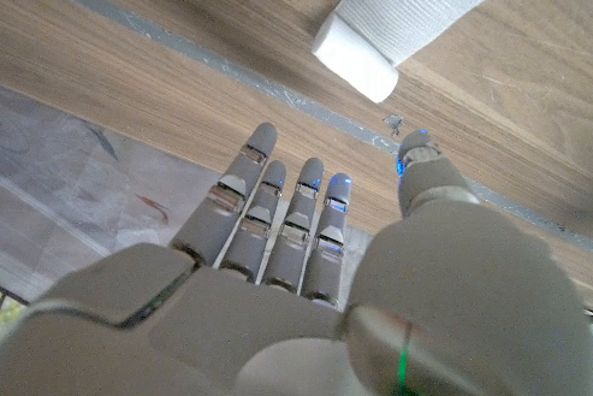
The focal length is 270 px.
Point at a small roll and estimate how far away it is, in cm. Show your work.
Pixel: (357, 58)
Endpoints: (320, 31), (390, 92)
Size in pixels = sqrt((390 - 320)**2 + (92 - 31)**2) = 93 px
Physical size ~ 5.4 cm
Distance from the camera = focal length * physical size / size in pixels = 270 * 5.4 / 93 = 15.7 cm
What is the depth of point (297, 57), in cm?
19.0
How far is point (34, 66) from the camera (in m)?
0.30
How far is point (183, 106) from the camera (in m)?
0.29
